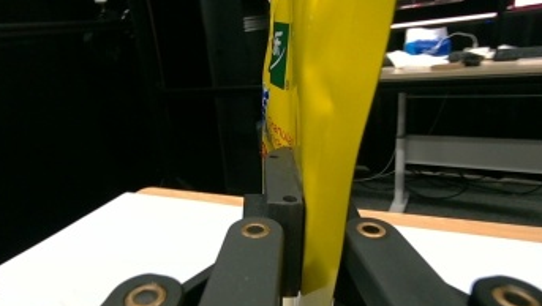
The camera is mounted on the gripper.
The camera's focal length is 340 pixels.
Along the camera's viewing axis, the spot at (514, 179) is 185 cm out.
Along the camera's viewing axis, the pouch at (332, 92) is 6 cm out.
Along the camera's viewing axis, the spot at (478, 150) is 156 cm out.
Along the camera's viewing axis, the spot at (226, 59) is 158 cm out.
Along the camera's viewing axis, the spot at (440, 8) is 147 cm out.
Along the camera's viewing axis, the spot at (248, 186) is 174 cm out.
